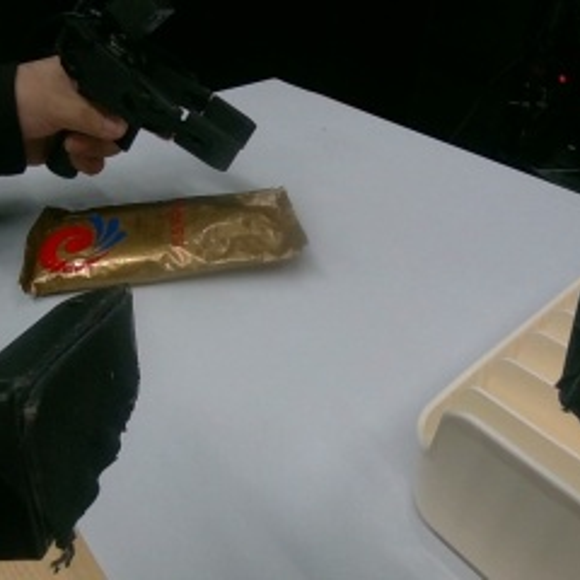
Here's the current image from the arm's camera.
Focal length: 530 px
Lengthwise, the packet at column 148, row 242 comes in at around 193 mm.
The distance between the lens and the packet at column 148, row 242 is 366 mm.
